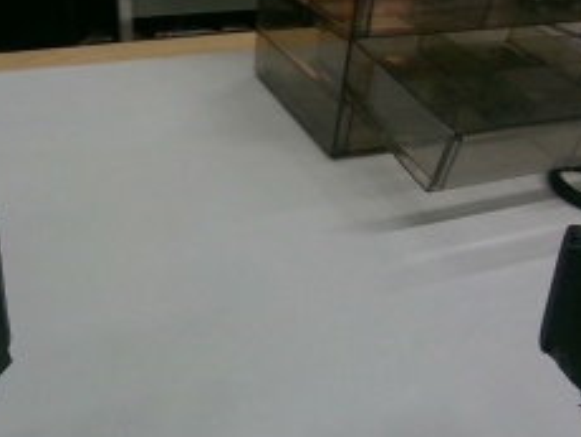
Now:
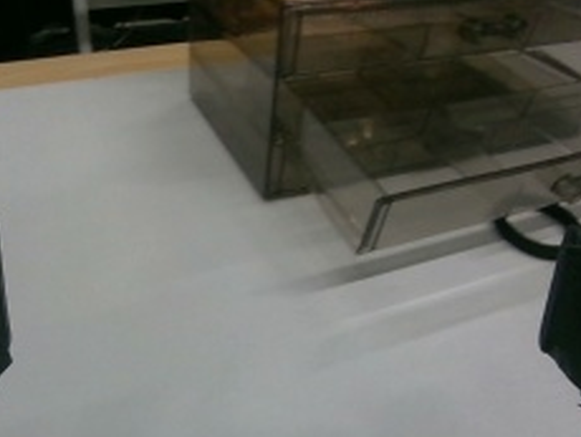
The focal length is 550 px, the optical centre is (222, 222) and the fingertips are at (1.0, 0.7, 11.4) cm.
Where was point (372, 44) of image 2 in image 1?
[439, 11]
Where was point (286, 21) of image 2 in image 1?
out of view
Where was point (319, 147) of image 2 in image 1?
[388, 101]
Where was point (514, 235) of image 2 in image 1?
[571, 191]
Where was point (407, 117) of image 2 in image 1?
[469, 83]
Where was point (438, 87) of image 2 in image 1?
[495, 59]
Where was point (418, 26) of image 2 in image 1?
out of view
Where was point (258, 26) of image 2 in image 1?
out of view
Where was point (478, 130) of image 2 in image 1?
[534, 97]
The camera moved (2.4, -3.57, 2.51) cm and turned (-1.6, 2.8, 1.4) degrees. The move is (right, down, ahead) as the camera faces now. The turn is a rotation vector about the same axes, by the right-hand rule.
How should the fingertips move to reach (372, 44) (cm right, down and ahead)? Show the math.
Match in image 1: (439, 11)
Lens distortion: small
Without the rotation = (439, 11) rotated by (1.6, -2.8, -1.4) degrees = (405, -8)
Shift in y = -8 - 44 = -52 px
Pixels from centre = -8 - 222 = -230 px
Depth = (focal length * move down - pixels from centre * move ahead) / shift = (550 * (-3.57) - (-230) * 2.51) / (-52) = (-1963.5 - (-577.3)) / (-52) = -1386.2 / (-52) = 26.7 cm
Right of the camera = (x - centre x) * depth / focal length = (372 - 222) * 26.7 / 550 = 7.3 cm
Down from the camera = (y - centre y) * depth / focal length = (44 - 222) * 26.7 / 550 = -8.6 cm
From the fingertips = (right, down, depth) - fingertips = (7.3, -8.6, 26.7) - (1.0, 0.7, 11.4) = (6.3, -9.3, 15.3) cm
Is that point where the fingertips would close? no
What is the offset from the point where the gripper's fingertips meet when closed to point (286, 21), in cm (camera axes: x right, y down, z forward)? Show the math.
Match in image 1: out of view, so can't triangulate
Estimated depth ≈ 23.8 cm
Right of the camera = (x - centre x) * depth / focal length = (286 - 222) * 23.8 / 550 = 2.8 cm
Down from the camera = (y - centre y) * depth / focal length = (21 - 222) * 23.8 / 550 = -8.7 cm
From the fingertips = (right, down, depth) - fingertips = (2.8, -8.7, 23.8) - (1.0, 0.7, 11.4) = (1.8, -9.4, 12.4) cm
Is that point where the fingertips would close? no
